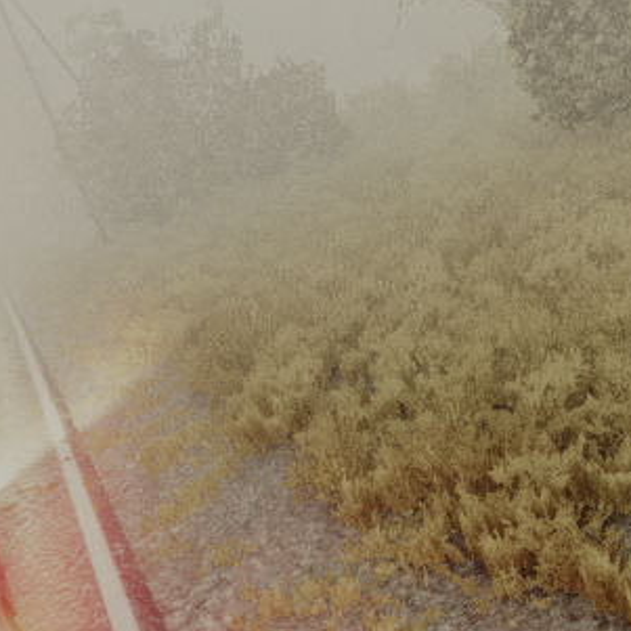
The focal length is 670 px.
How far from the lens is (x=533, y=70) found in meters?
11.0

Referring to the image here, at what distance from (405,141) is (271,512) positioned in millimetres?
14807

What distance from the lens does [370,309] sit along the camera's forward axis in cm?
896

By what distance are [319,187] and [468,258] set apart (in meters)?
8.83

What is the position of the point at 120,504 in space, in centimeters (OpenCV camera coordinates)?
(-196, 189, 638)

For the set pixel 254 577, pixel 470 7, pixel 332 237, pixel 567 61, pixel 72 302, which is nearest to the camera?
pixel 254 577

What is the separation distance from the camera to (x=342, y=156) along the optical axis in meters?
23.1

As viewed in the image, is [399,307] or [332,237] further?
[332,237]

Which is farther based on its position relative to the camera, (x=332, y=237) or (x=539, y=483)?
(x=332, y=237)

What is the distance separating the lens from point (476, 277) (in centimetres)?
756

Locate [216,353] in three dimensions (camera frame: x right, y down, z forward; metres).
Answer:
(-1.32, 0.53, 8.87)

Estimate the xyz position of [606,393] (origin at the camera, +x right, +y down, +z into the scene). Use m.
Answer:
(1.92, 0.55, 4.62)

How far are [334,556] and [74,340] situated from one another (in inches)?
419

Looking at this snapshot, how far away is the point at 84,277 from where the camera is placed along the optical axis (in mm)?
21033

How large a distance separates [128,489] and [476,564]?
399 centimetres

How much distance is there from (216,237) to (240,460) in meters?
13.1

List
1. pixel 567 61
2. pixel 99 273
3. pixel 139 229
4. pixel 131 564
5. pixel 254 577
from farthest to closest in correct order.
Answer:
pixel 139 229 > pixel 99 273 > pixel 567 61 > pixel 131 564 > pixel 254 577

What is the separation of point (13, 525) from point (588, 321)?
226 inches

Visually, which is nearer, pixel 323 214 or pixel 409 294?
pixel 409 294

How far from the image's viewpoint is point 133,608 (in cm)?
452

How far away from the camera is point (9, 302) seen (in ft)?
82.8
